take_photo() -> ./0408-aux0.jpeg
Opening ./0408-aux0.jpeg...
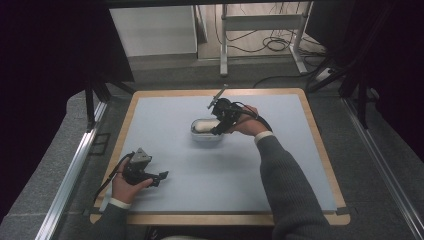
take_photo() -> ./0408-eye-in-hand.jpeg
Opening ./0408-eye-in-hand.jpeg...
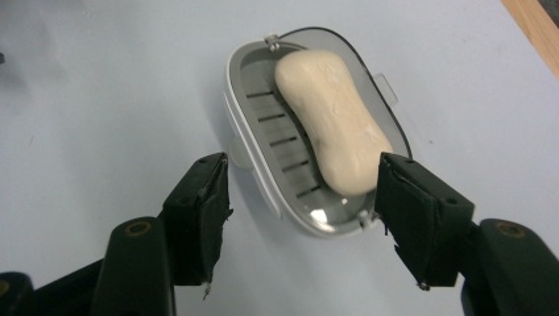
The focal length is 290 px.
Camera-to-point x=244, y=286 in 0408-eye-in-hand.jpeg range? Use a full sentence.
The camera is separated from point x=244, y=286 in 0408-eye-in-hand.jpeg by 18.9 centimetres.
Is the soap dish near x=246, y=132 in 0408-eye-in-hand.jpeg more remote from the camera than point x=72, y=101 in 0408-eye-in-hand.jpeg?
no
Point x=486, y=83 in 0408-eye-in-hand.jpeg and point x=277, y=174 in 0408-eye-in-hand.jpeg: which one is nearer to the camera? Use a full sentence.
Between point x=486, y=83 in 0408-eye-in-hand.jpeg and point x=277, y=174 in 0408-eye-in-hand.jpeg, the lens is nearest to point x=277, y=174 in 0408-eye-in-hand.jpeg.
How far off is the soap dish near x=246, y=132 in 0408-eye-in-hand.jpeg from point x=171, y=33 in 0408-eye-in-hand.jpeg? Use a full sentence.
The 3D distance between point x=171, y=33 in 0408-eye-in-hand.jpeg and the soap dish near x=246, y=132 in 0408-eye-in-hand.jpeg comes to 12.9 centimetres.
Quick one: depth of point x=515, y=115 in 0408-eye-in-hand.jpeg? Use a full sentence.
The camera's distance to point x=515, y=115 in 0408-eye-in-hand.jpeg comes out to 23.2 centimetres.
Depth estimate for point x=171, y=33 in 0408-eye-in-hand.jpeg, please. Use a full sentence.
Point x=171, y=33 in 0408-eye-in-hand.jpeg lies at roughly 22.7 centimetres from the camera.
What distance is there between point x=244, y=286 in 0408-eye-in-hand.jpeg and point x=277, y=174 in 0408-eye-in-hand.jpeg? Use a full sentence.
The distance from point x=244, y=286 in 0408-eye-in-hand.jpeg to point x=277, y=174 in 0408-eye-in-hand.jpeg is 9.0 centimetres.
